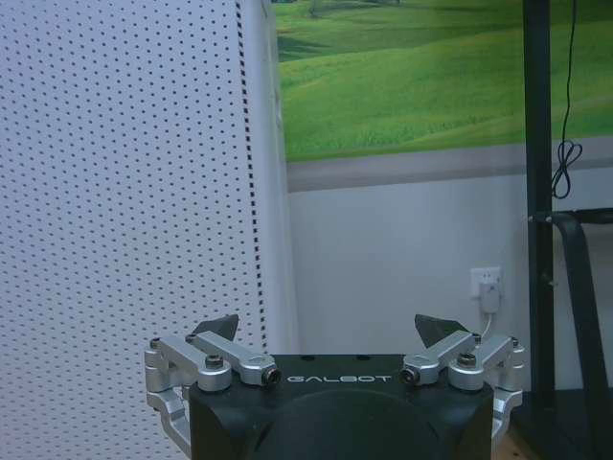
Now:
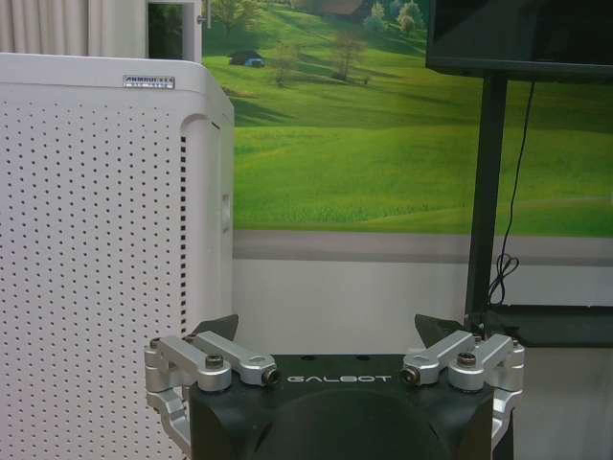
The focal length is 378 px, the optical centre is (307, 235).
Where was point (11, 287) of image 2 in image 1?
[90, 166]
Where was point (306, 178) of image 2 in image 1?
[348, 104]
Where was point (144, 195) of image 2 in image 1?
[205, 62]
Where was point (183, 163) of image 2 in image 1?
[239, 28]
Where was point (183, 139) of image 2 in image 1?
[238, 6]
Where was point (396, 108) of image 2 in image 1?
[432, 23]
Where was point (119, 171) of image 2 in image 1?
[180, 42]
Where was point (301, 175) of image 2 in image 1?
[343, 102]
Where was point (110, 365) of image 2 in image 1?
[185, 235]
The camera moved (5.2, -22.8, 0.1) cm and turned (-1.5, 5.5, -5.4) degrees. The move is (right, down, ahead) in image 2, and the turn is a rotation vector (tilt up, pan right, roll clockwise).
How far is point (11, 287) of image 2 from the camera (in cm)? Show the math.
In image 1: (90, 166)
Lens distortion: small
Without the rotation = (90, 166) rotated by (1.5, -5.5, 5.4) degrees = (46, 128)
Shift in y = 128 − 287 = -159 px
Pixels from centre = 128 − 235 = -107 px
Depth = (focal length × move down − pixels from centre × move ahead) ÷ shift = (378 × (-22.8) − (-107) × 0.1) ÷ (-159) = (-8618.4 − (-10.7)) ÷ (-159) = -8607.7 ÷ (-159) = 54.1 cm
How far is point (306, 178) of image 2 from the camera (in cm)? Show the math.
In image 1: (348, 104)
Lens distortion: small
Without the rotation = (348, 104) rotated by (1.5, -5.5, 5.4) degrees = (324, 97)
Shift in y = 97 − 178 = -81 px
Pixels from centre = 97 − 235 = -138 px
Depth = (focal length × move down − pixels from centre × move ahead) ÷ shift = (378 × (-22.8) − (-138) × 0.1) ÷ (-81) = (-8618.4 − (-13.8)) ÷ (-81) = -8604.6 ÷ (-81) = 106.2 cm
